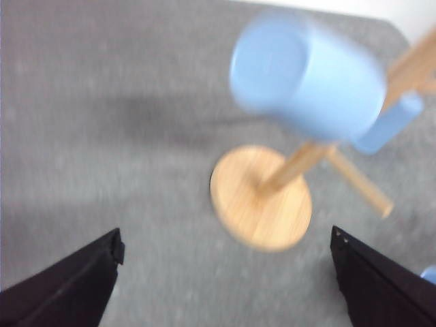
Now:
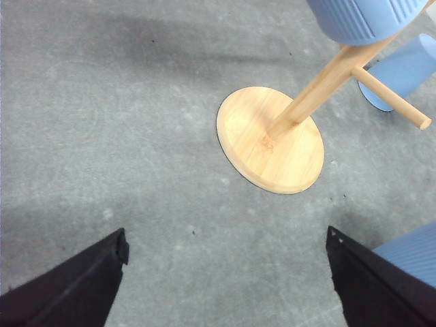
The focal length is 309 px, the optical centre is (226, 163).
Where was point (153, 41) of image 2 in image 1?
[150, 116]
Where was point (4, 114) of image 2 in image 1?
[22, 206]
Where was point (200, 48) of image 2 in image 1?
[193, 116]
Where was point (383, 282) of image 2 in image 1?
on the gripper
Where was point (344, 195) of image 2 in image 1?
hidden
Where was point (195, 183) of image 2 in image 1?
[193, 250]
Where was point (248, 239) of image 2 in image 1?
[243, 300]
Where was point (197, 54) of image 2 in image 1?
[191, 122]
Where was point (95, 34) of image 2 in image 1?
[98, 117]
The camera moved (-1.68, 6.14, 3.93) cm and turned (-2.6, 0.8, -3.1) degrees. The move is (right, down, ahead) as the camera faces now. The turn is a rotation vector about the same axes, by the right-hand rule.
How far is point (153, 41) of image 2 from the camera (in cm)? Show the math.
Same point in image 1: (150, 116)
Lens distortion: small
Corrected for the turn = (150, 116) rotated by (2.6, -0.8, 3.1) degrees = (148, 97)
Disparity in y = 97 − 41 = 56 px
Pixels from centre = 97 − 163 = -66 px
Depth = (focal length × move down − pixels from centre × move ahead) ÷ disparity = (309 × 6.14 − (-66) × 3.93) ÷ 56 = (1897.26 − (-259.38)) ÷ 56 = 2156.64 ÷ 56 = 38.5 cm
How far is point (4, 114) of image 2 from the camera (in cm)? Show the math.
Same point in image 1: (22, 206)
Lens distortion: small
Corrected for the turn = (22, 206) rotated by (2.6, -0.8, 3.1) degrees = (15, 181)
Disparity in y = 181 − 114 = 67 px
Pixels from centre = 181 − 163 = 18 px
Depth = (focal length × move down − pixels from centre × move ahead) ÷ disparity = (309 × 6.14 − 18 × 3.93) ÷ 67 = (1897.26 − 70.74) ÷ 67 = 1826.52 ÷ 67 = 27.3 cm
